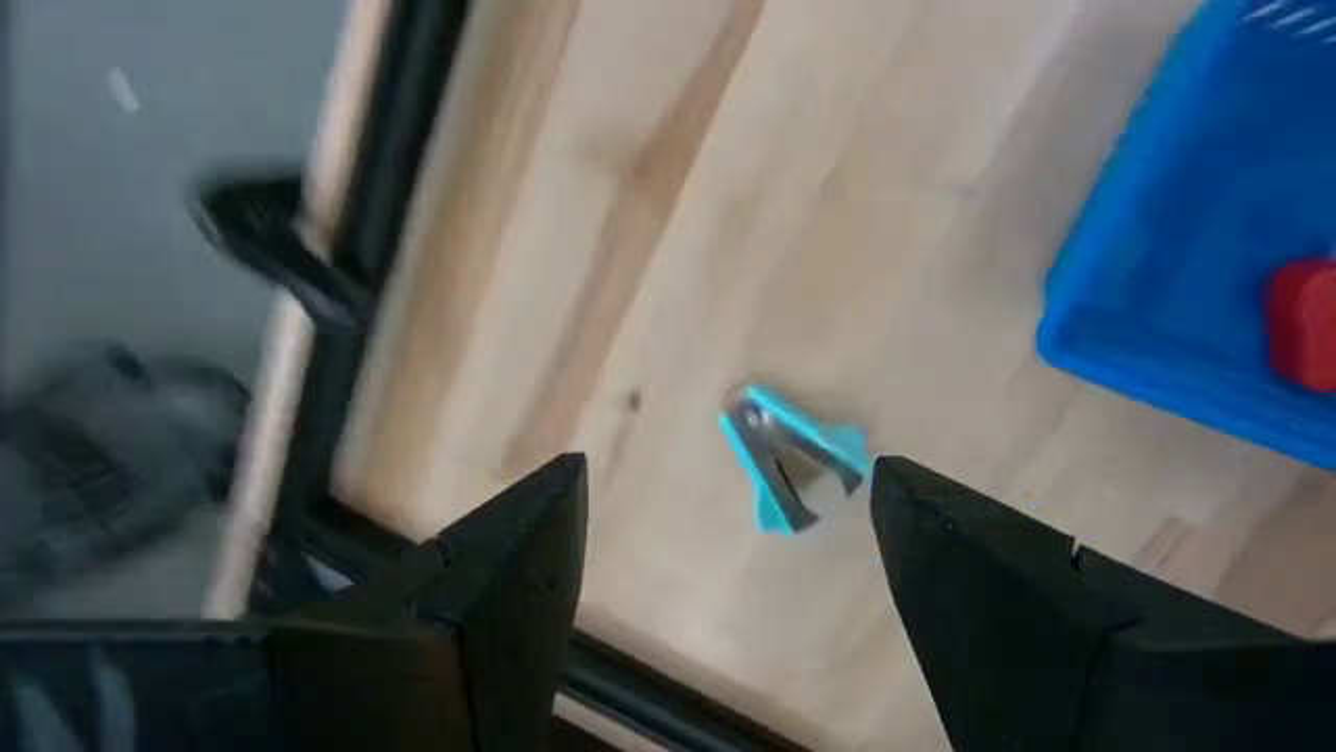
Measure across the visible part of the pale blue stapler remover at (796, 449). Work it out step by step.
Real size ~ 4.5 cm
Opposite edges: (745, 469), (854, 427)
Size in the image = sqrt((854 - 745)**2 + (469 - 427)**2) = 117 px
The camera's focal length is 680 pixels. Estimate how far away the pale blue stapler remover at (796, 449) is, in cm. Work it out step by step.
Distance from the camera = focal length * real size / size in the image = 680 * 4.5 / 117 = 26.2 cm
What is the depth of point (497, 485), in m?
0.30
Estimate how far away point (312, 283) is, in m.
0.25
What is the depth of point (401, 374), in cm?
29.1
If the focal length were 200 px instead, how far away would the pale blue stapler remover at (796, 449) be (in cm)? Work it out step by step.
Distance from the camera = focal length * real size / size in the image = 200 * 4.5 / 117 = 7.7 cm
